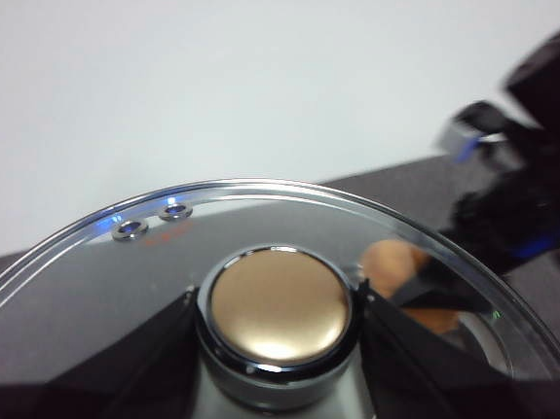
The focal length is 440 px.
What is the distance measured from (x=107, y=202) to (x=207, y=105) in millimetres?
254

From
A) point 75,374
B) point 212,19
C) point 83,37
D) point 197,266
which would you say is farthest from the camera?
point 212,19

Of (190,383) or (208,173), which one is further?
(208,173)

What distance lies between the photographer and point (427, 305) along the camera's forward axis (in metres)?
0.20

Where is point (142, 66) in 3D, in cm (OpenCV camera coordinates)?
(-21.9, -22.9, 71.0)

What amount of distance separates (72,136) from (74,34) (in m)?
0.16

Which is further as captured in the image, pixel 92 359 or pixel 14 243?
pixel 14 243

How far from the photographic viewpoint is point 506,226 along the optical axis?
295mm

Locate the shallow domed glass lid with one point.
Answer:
(106, 269)

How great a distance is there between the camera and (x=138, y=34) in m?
0.68

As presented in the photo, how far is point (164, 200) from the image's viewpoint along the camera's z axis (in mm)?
213

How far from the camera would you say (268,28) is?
0.75 meters

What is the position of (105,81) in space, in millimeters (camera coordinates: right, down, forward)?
(-275, -203, 701)

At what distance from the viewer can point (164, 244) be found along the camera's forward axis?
196mm

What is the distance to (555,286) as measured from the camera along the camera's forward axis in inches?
26.15

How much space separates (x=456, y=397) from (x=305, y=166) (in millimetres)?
849

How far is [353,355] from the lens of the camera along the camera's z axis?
0.11 meters

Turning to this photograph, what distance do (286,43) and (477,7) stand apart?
0.39 metres
